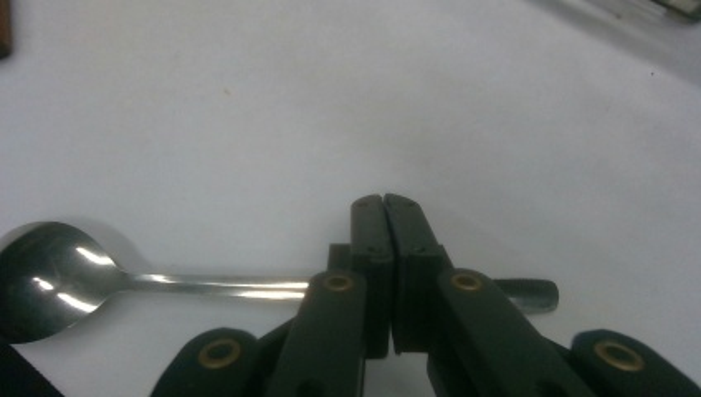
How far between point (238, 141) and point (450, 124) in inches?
3.05

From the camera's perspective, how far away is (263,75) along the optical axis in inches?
5.47

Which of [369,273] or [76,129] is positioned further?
[76,129]

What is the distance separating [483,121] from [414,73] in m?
0.03

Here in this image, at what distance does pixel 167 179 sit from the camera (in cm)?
12.8

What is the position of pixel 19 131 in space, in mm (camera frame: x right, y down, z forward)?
(-124, -25, 134)

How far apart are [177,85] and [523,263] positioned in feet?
0.46

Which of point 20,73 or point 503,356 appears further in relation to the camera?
point 20,73

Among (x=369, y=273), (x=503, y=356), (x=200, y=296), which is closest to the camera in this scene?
(x=503, y=356)

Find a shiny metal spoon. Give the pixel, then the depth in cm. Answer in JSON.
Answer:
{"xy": [66, 277], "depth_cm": 11.4}

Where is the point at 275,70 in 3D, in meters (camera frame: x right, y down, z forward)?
(-0.029, -0.050, 0.139)

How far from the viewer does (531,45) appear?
14.0 centimetres

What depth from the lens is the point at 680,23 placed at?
0.459 ft

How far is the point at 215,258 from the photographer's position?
0.12 metres

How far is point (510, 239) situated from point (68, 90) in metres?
0.17

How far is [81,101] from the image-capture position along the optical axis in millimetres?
137

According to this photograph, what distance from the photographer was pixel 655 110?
0.430ft

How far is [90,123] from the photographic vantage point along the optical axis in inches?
5.28
